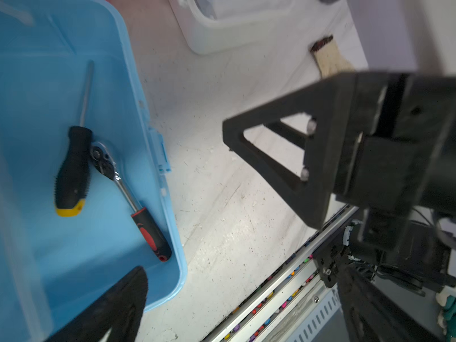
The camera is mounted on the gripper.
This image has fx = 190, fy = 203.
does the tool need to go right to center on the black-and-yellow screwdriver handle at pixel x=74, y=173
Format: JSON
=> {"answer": false}
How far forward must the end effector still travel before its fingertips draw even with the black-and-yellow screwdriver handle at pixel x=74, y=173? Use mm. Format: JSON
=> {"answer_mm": 119}
